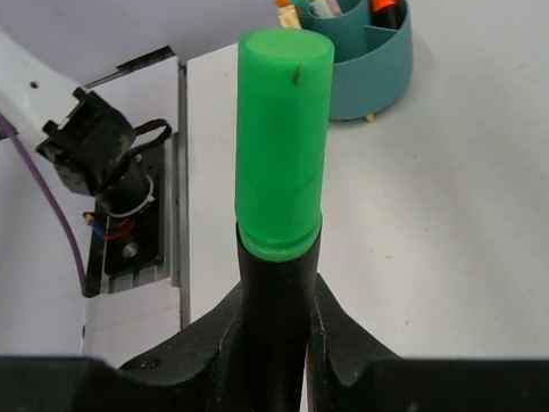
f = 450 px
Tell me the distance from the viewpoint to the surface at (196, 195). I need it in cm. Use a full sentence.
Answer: The range from the camera to the surface at (196, 195) is 54.8 centimeters.
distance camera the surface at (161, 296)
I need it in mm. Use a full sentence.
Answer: The depth of the surface at (161, 296) is 472 millimeters.
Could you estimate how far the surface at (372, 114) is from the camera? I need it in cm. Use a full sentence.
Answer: In this image, the depth of the surface at (372, 114) is roughly 52.4 centimeters.
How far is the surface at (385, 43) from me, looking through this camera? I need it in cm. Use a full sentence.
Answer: The surface at (385, 43) is at a depth of 45.1 centimeters.
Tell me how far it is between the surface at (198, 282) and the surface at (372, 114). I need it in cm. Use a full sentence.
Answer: A straight line from the surface at (198, 282) to the surface at (372, 114) would be 27.6 centimeters long.
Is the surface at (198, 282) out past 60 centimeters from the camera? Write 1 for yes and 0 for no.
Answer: 0
